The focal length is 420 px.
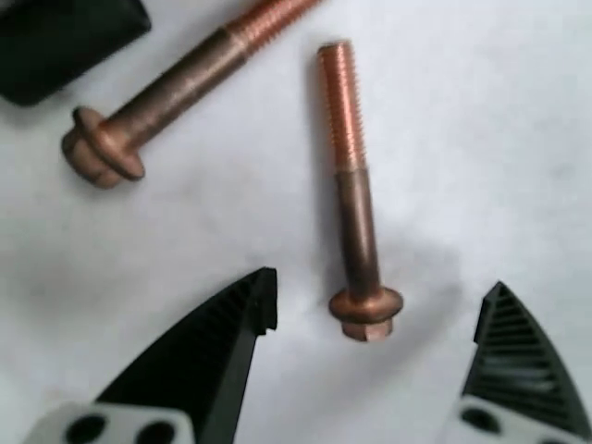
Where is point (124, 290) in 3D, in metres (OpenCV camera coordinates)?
(-0.055, 0.022, 0.135)

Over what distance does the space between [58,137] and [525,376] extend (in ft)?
0.433

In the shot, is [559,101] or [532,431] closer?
[532,431]

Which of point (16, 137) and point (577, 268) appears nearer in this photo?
point (16, 137)

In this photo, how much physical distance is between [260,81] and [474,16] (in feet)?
0.209

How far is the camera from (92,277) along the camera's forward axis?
133 millimetres

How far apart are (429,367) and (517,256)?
0.049m

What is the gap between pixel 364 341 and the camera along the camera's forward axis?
0.426 feet

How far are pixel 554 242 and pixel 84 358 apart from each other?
0.160 metres

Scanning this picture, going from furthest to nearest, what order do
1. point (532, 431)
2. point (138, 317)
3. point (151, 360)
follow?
point (138, 317), point (151, 360), point (532, 431)

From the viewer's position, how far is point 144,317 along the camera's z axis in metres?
0.137

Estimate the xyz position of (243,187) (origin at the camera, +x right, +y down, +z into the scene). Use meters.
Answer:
(-0.016, -0.011, 0.128)

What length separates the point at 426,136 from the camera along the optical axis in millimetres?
127

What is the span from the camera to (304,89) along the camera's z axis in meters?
0.122

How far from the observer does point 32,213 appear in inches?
4.90

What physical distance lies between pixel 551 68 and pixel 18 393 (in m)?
0.199

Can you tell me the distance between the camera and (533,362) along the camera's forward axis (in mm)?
91

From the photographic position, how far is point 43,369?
140 mm

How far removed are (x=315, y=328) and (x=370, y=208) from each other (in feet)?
0.151

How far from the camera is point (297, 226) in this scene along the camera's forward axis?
13.2 cm

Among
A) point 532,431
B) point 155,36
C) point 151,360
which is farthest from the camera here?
point 155,36

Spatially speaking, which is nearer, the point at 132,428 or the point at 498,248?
the point at 132,428

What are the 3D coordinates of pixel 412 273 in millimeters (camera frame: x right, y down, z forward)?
(38, 17, 138)
